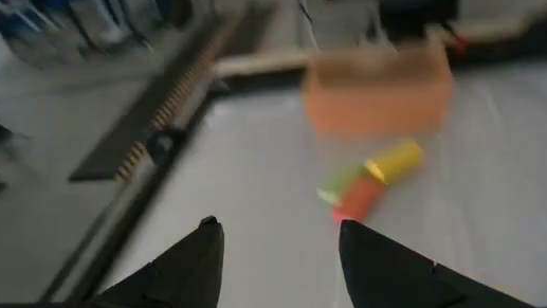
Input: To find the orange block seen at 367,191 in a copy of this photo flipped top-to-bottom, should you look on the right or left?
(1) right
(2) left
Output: 1
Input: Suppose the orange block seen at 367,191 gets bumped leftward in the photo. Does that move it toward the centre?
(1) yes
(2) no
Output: 1
